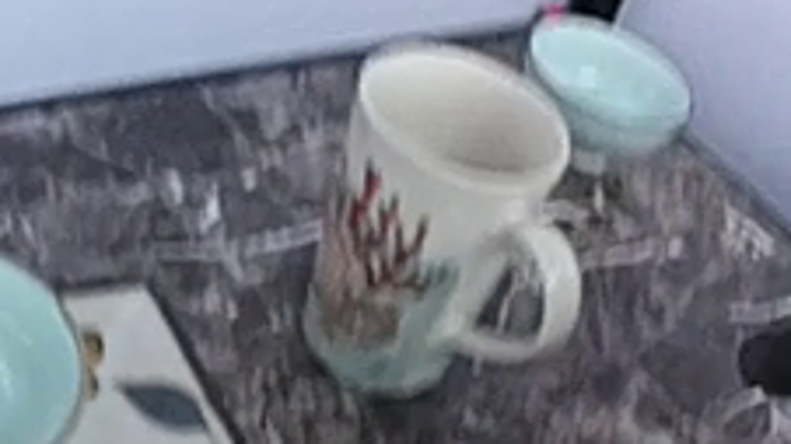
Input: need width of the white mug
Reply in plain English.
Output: In reality, the white mug is 3.7 inches wide.
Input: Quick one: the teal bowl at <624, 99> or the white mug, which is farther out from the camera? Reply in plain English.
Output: For the white mug versus the teal bowl at <624, 99>, the deeper object is the teal bowl.
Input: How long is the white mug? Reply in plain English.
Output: In real life, the white mug is about 6.0 inches long.
